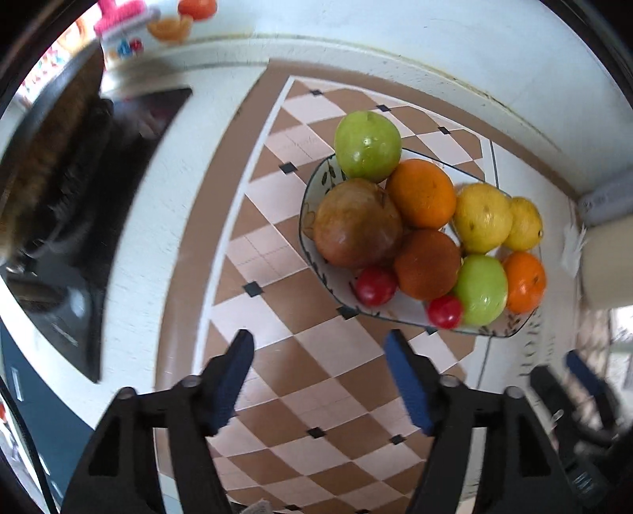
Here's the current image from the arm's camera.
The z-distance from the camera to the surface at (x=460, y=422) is 52mm.
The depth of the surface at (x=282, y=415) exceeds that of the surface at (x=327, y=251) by 26mm.
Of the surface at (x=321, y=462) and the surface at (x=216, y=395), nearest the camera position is the surface at (x=216, y=395).
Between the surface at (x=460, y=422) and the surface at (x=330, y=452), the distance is 194mm.
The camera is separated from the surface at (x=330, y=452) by 189mm.
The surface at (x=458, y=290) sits 174mm from the camera.
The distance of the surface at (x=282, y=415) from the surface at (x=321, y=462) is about 70mm.
